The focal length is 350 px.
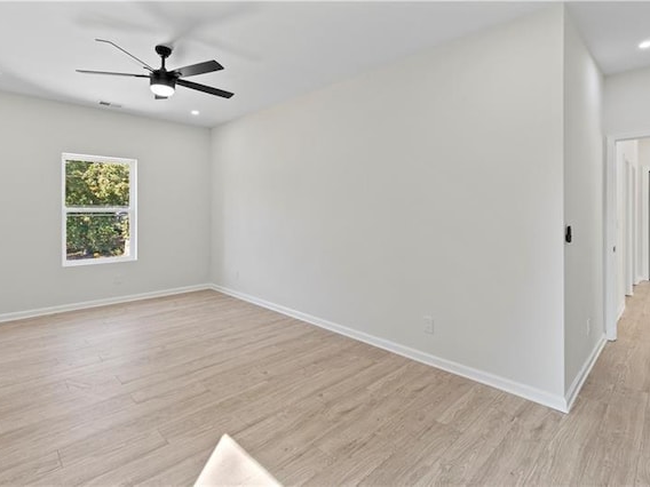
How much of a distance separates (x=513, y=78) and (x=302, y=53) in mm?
1787

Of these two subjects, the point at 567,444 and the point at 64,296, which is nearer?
the point at 567,444

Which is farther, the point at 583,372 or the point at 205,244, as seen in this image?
the point at 205,244

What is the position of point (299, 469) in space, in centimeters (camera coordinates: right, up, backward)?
(-13, -119, -188)

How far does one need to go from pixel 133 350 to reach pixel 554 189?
3.89m

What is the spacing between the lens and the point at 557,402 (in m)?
2.40

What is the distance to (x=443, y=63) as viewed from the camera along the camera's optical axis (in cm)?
297

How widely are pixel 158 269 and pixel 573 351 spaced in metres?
5.49

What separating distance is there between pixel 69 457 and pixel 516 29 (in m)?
3.96

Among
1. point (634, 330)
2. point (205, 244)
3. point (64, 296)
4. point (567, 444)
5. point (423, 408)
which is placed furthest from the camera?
point (205, 244)

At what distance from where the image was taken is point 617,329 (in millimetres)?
3966

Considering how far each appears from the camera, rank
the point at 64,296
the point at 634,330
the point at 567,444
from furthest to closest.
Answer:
the point at 64,296, the point at 634,330, the point at 567,444

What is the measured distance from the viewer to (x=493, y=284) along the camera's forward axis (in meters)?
2.74

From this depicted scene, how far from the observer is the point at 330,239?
4.06 meters

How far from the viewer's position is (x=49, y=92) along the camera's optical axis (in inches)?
170

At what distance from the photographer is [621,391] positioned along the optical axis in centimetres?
261

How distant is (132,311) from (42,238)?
145 cm

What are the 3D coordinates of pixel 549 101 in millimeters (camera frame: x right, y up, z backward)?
(1549, 981, -2413)

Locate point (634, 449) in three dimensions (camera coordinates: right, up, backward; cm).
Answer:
(174, -116, -196)

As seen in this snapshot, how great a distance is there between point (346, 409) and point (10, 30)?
154 inches

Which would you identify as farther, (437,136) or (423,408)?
(437,136)

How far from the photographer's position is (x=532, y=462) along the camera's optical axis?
1.89 meters

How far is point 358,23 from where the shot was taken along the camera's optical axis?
2718 mm
